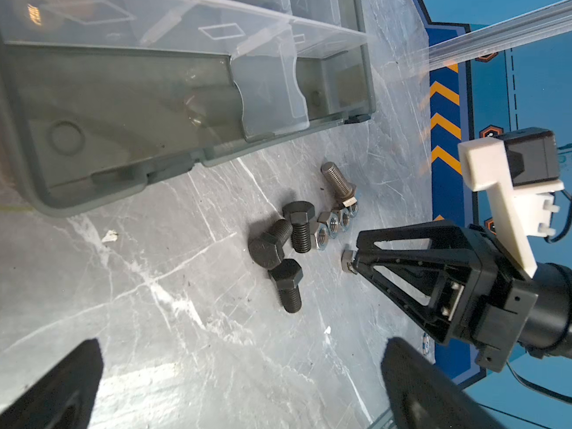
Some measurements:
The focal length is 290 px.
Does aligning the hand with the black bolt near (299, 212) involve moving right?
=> Yes.
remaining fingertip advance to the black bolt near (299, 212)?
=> Roughly 0.151 meters.
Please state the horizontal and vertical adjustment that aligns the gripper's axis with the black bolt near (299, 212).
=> Right: 0.050 meters, down: 0.041 meters.
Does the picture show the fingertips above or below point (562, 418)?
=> Above.
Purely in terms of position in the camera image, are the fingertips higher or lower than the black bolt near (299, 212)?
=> Lower.
